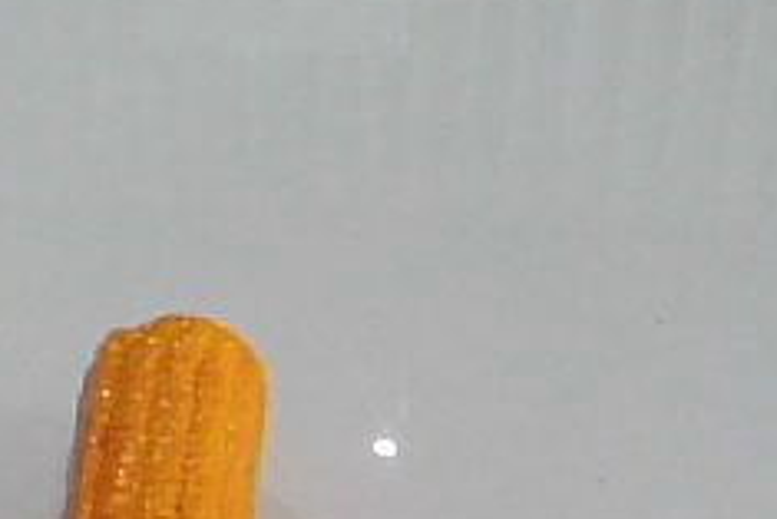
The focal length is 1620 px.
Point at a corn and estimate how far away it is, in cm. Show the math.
Pixel: (173, 401)
Edge pixels: (72, 455), (256, 476)
Size in pixels = sqrt((256 - 72)^2 + (476 - 455)^2) = 185 px
Physical size: about 4.2 cm
Distance from the camera = focal length * physical size / size in pixels = 1620 * 4.2 / 185 = 36.8 cm
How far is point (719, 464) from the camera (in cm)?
42.4
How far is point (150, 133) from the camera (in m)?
0.607
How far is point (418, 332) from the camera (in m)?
0.481
